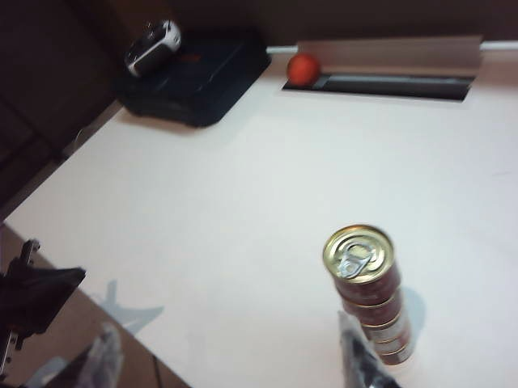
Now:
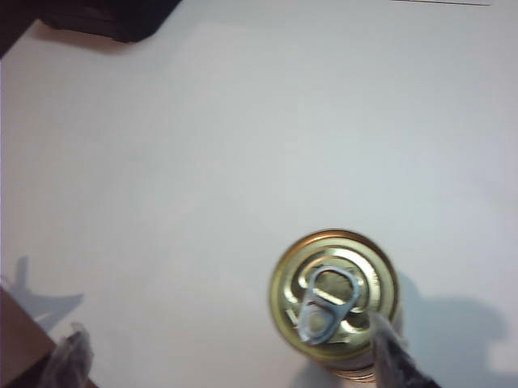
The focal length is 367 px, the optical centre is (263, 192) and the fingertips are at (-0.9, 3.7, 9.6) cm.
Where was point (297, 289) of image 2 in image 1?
[338, 253]
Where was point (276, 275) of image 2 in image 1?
[326, 246]
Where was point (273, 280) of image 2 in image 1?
[325, 249]
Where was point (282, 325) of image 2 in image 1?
[331, 270]
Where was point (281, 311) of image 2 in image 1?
[330, 263]
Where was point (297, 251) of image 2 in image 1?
[338, 236]
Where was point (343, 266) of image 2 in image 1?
[364, 242]
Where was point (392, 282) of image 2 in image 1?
[390, 249]
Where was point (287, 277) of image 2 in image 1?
[333, 248]
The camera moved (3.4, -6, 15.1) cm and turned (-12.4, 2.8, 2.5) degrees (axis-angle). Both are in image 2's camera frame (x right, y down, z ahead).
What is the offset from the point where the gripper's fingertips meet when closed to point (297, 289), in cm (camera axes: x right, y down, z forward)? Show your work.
Match in image 1: (338, 253)
Lens distortion: small
With the camera's turn undone = (338, 253) rotated by (12.4, -2.8, -2.5) degrees = (320, 170)
Disparity in y = 170 − 289 = -119 px
Pixels from centre = 170 − 192 = -22 px
Depth = (focal length × move down − pixels from centre × move ahead) ÷ disparity = (367 × (-6) − (-22) × 15.1) ÷ (-119) = (-2202 − (-332.2)) ÷ (-119) = -1869.8 ÷ (-119) = 15.7 cm
Right of the camera = (x − centre x) × depth ÷ focal length = (297 − 263) × 15.7 ÷ 367 = 1.5 cm
Down from the camera = (y − centre y) × depth ÷ focal length = (289 − 192) × 15.7 ÷ 367 = 4.1 cm
Offset = (right, down, depth) − fingertips = (1.5, 4.1, 15.7) − (-0.9, 3.7, 9.6) = (2.4, 0.4, 6.1) cm
If I closed now, would that point be between the fingertips? no
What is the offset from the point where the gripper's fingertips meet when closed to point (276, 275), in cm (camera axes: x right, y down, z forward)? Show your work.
Match in image 1: (326, 246)
Lens distortion: small
With the camera's turn undone = (326, 246) rotated by (12.4, -2.8, -2.5) degrees = (308, 164)
Disparity in y = 164 − 275 = -111 px
Pixels from centre = 164 − 192 = -28 px
Depth = (focal length × move down − pixels from centre × move ahead) ÷ disparity = (367 × (-6) − (-28) × 15.1) ÷ (-111) = (-2202 − (-422.8)) ÷ (-111) = -1779.2 ÷ (-111) = 16.0 cm
Right of the camera = (x − centre x) × depth ÷ focal length = (276 − 263) × 16.0 ÷ 367 = 0.6 cm
Down from the camera = (y − centre y) × depth ÷ focal length = (275 − 192) × 16.0 ÷ 367 = 3.6 cm
Offset = (right, down, depth) − fingertips = (0.6, 3.6, 16.0) − (-0.9, 3.7, 9.6) = (1.5, -0.1, 6.4) cm
If I closed now, would that point be between the fingertips? no
